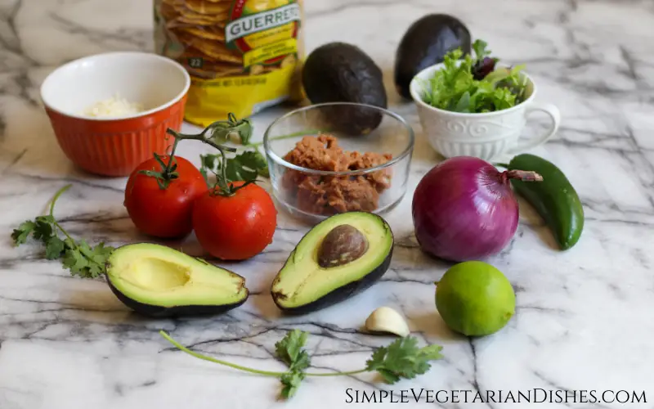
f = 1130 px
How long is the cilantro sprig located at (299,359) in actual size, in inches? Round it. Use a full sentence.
The length of the cilantro sprig located at (299,359) is about 7 inches.
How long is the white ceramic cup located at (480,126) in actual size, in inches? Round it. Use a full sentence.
The length of the white ceramic cup located at (480,126) is about 5 inches.
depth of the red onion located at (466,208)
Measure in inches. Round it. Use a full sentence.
The camera sees the red onion located at (466,208) at a depth of 32 inches.
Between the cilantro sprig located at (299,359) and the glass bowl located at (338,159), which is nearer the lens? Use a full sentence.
Between the cilantro sprig located at (299,359) and the glass bowl located at (338,159), the nearer to the camera turns out to be the cilantro sprig.
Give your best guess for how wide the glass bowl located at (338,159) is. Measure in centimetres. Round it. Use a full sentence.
For the glass bowl located at (338,159), the width is 12 centimetres.
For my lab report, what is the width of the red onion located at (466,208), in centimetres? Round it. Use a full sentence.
The real-world width of the red onion located at (466,208) is close to 8 centimetres.
